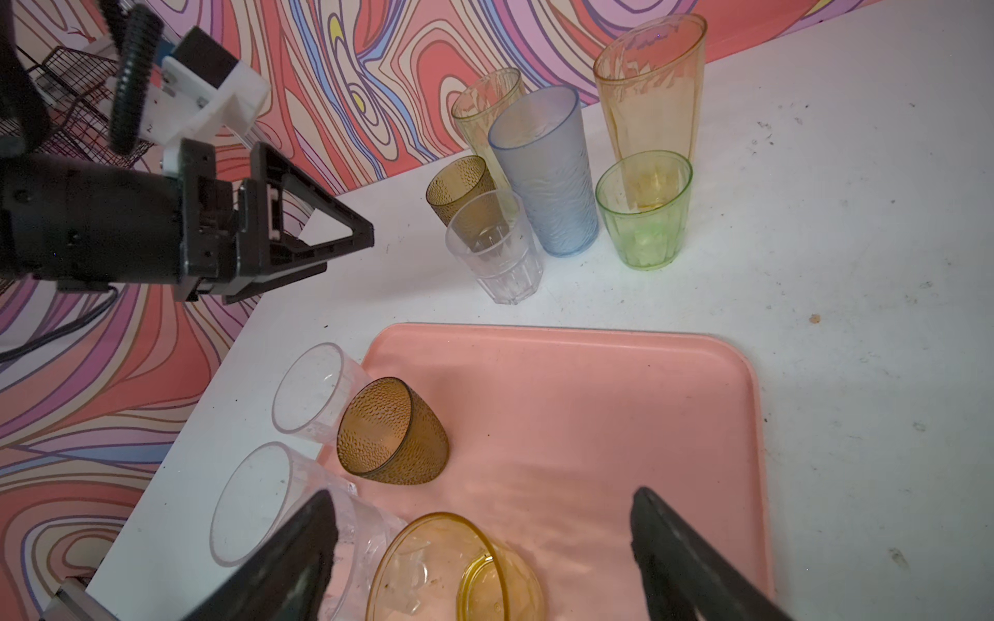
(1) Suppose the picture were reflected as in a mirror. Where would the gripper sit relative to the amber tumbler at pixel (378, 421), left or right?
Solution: left
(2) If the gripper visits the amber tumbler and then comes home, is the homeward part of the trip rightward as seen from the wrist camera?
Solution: yes
